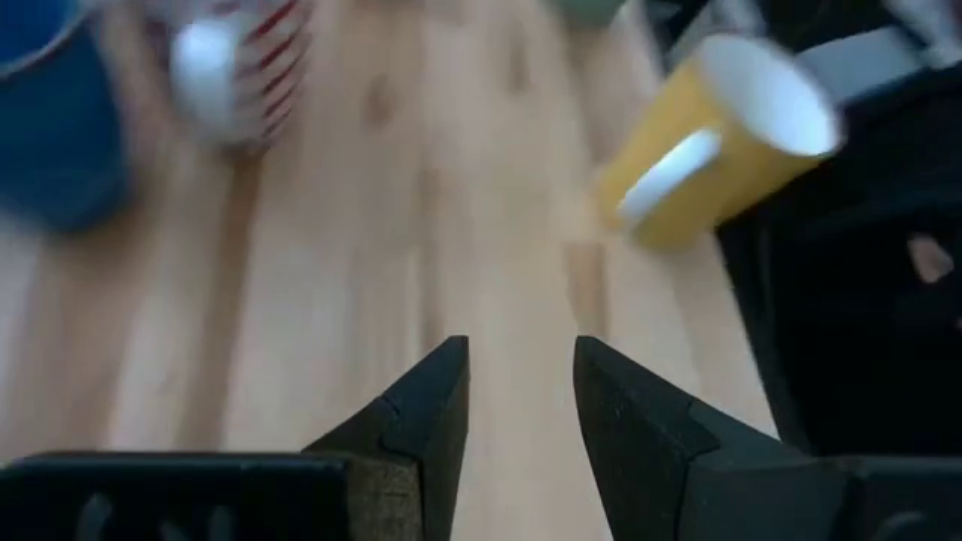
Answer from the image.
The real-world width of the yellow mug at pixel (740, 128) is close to 3.3 inches.
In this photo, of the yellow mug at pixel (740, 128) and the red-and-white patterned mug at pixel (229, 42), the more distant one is the yellow mug.
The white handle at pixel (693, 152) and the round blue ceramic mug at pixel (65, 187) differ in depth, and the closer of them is the round blue ceramic mug.
